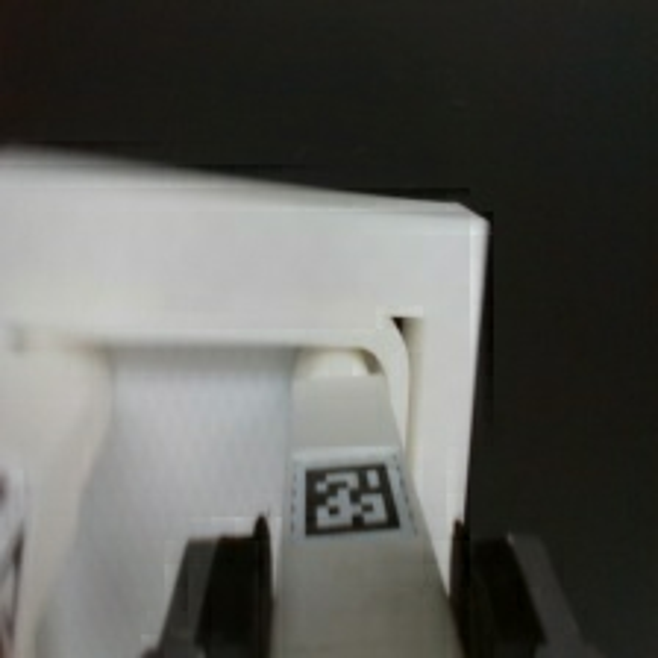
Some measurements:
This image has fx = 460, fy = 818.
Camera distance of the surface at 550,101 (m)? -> about 0.186 m
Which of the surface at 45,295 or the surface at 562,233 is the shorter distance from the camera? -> the surface at 45,295
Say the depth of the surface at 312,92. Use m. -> about 0.177 m
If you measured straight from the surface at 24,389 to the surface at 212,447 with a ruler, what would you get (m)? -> about 0.069 m
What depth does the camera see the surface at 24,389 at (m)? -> about 0.140 m
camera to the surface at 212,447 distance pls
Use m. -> about 0.191 m
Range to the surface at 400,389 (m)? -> about 0.166 m
